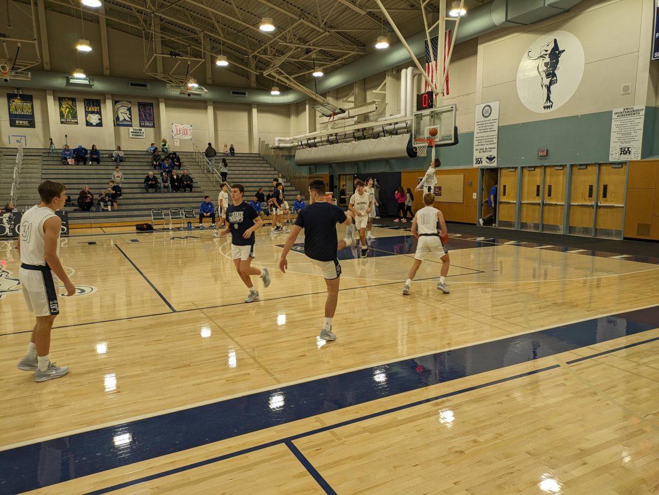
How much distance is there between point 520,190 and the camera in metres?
17.8

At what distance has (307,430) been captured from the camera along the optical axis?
337 cm

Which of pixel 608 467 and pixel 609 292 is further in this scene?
pixel 609 292

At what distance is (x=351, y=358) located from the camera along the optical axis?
15.9 feet

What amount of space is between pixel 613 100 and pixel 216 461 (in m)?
16.3

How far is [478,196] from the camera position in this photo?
1942 cm

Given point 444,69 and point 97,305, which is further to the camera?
point 444,69

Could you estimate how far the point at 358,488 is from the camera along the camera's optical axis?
8.94 feet

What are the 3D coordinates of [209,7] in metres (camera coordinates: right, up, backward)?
(-6.12, 12.24, -22.83)

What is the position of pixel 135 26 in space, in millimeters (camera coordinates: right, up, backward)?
(-10963, 12502, -25344)

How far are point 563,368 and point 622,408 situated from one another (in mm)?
825

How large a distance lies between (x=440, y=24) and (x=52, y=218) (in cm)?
1383

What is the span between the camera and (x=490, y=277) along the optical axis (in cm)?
895

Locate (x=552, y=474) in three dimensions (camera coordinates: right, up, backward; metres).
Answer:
(1.41, -1.43, -2.82)

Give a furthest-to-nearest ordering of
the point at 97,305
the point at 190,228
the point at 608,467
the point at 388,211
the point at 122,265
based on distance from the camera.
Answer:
the point at 388,211, the point at 190,228, the point at 122,265, the point at 97,305, the point at 608,467

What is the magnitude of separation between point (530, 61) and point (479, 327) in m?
14.6

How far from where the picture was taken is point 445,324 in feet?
19.6

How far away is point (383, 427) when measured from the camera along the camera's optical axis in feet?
11.2

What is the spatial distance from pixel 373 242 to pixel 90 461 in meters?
11.8

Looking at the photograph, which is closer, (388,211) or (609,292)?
(609,292)

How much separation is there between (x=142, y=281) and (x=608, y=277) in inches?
365

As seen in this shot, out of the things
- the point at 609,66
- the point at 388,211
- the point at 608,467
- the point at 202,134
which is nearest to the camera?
the point at 608,467

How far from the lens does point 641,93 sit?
13.6 m
